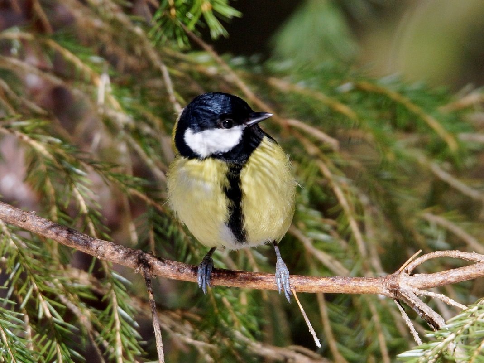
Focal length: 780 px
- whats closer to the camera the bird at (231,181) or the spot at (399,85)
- Pretty sure it's the bird at (231,181).
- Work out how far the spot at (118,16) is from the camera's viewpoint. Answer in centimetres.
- 32.2 centimetres or so.
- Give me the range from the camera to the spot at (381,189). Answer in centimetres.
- The spot at (381,189) sits about 33.8 centimetres away.
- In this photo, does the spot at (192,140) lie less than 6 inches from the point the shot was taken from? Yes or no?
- No.
